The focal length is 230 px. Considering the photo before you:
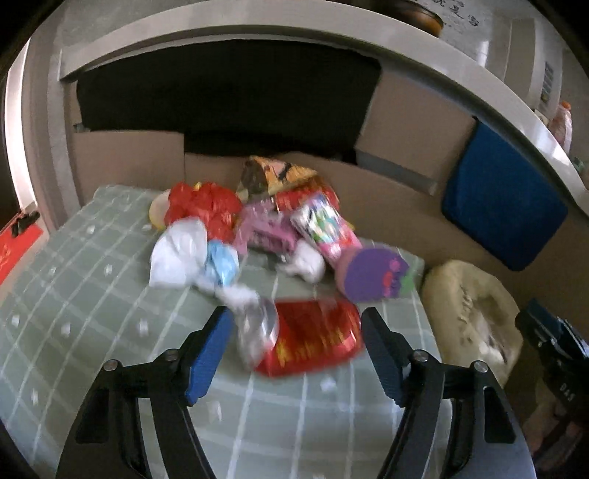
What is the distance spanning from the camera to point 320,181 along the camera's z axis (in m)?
0.321

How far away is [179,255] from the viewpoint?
0.680ft

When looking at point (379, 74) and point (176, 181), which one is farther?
point (176, 181)

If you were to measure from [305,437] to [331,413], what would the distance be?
0.032m

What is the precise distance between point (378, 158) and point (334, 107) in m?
0.105

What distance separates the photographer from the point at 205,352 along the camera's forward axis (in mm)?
76

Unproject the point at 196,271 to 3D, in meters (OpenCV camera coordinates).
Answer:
(-0.098, 0.023, 0.213)

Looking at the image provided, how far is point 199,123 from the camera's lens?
306 millimetres

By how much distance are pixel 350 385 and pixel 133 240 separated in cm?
31.6

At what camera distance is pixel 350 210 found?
0.364 metres

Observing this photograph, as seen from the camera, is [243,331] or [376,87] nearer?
[243,331]

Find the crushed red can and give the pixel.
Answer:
[313, 340]

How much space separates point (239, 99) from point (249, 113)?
0.092ft

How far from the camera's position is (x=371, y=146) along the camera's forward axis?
294 mm

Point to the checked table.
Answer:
(92, 294)

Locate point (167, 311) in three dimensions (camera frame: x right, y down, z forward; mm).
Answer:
(-126, 64, 195)

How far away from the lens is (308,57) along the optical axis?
0.731ft

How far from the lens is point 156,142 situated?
0.348 meters

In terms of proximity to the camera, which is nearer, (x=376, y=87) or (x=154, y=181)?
(x=376, y=87)
